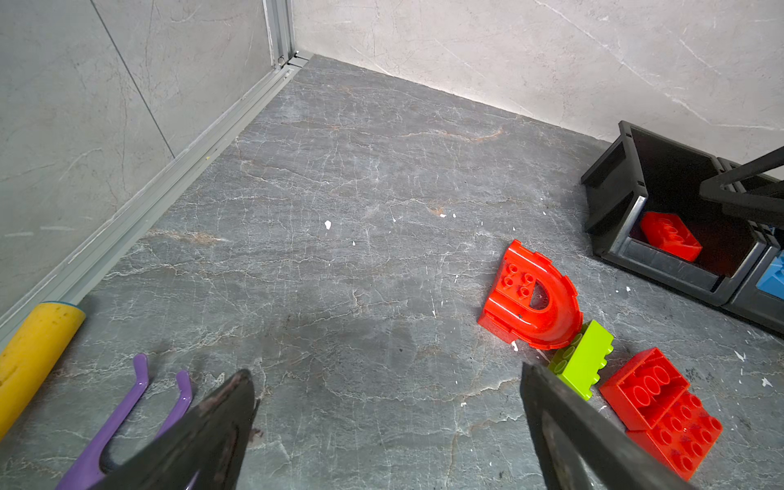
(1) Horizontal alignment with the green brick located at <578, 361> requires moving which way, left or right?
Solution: Right!
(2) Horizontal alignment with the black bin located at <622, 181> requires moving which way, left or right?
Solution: Right!
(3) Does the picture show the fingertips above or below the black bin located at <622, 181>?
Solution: The fingertips appear below the black bin located at <622, 181> in the picture.
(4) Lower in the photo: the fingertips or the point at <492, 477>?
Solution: The point at <492, 477> is lower in the photo.
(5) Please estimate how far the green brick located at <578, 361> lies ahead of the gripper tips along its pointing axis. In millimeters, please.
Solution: Roughly 85 millimeters.
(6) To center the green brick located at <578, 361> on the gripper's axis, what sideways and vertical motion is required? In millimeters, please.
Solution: Move 146 millimeters right and 92 millimeters down.
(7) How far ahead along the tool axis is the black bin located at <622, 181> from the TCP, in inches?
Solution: Around 9.1 inches forward.
